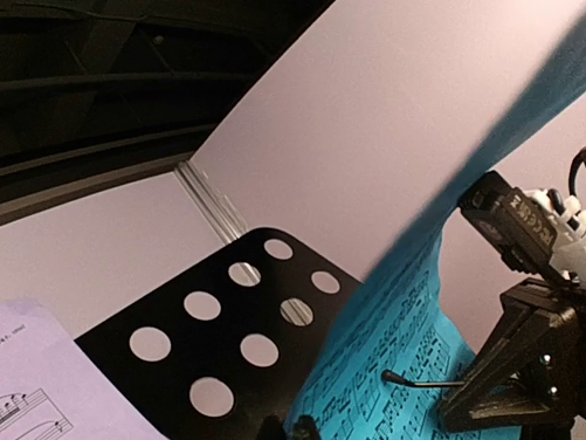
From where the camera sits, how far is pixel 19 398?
131 mm

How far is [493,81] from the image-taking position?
20.39 inches

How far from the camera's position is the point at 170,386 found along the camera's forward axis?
0.563 ft

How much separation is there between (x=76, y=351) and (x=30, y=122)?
3046 mm

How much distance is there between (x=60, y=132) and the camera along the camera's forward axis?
2.52m

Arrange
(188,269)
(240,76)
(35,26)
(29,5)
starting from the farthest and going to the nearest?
(240,76)
(35,26)
(29,5)
(188,269)

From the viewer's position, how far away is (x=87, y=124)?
277.5 cm

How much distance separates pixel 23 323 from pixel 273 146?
1.975 feet

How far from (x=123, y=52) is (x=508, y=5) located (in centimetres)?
291.2

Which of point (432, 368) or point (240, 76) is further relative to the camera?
point (240, 76)

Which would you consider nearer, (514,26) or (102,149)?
(514,26)

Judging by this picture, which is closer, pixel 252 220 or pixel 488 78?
pixel 488 78

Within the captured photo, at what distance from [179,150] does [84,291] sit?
10.673 ft

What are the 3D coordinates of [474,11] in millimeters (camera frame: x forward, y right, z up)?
(496, 273, 315)

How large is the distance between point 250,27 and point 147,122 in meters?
1.23

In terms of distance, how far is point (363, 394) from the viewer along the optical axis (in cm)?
16.6

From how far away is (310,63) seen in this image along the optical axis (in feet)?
2.10

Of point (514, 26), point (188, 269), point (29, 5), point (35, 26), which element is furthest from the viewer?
point (35, 26)

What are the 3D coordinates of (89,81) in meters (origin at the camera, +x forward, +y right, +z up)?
(2.126, -1.256, 0.868)

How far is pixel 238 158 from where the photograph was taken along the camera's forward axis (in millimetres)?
764

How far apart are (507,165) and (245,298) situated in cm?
49.0

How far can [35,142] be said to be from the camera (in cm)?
247.2

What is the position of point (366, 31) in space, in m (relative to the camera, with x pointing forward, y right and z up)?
(0.581, 0.120, 0.305)
